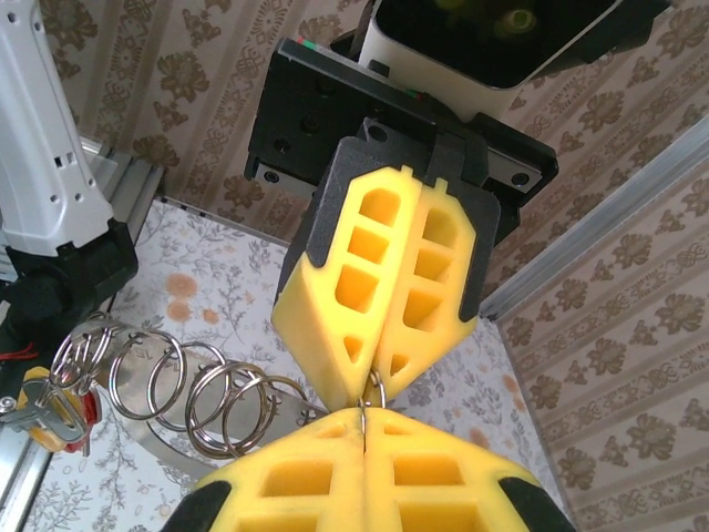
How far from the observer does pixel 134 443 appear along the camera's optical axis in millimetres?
410

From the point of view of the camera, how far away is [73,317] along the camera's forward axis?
14.10 inches

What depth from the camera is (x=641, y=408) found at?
2.208ft

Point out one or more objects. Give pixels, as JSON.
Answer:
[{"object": "keyring", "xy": [367, 401]}]

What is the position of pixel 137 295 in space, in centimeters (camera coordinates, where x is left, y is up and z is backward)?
(26.2, -3.5, -51.2)

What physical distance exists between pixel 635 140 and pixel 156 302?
0.773m

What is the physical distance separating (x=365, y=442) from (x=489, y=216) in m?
0.075

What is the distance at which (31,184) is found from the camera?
30.0cm

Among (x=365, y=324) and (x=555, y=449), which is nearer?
(x=365, y=324)

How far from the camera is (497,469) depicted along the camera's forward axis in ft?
0.216

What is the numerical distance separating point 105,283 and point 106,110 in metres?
0.356

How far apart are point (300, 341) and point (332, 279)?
0.068 ft

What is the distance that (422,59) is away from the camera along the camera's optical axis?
0.129 meters

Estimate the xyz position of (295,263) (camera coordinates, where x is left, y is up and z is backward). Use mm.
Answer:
(17, 1, -115)

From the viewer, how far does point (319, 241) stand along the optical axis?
0.106 metres

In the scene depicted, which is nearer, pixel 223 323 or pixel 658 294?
pixel 223 323

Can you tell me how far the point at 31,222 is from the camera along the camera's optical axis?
312 millimetres

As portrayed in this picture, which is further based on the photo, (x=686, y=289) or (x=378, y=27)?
(x=686, y=289)
